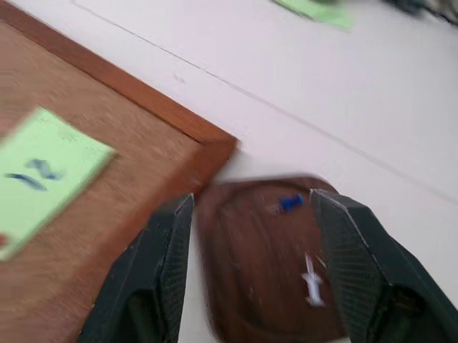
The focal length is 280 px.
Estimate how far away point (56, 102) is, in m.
0.180
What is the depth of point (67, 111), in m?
0.177
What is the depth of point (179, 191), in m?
0.156
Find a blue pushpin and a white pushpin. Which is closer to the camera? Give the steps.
Blue pushpin: pixel (290, 203), depth: about 16.8 cm
White pushpin: pixel (311, 279), depth: about 14.5 cm
Depths: 14.5 < 16.8
Answer: white pushpin
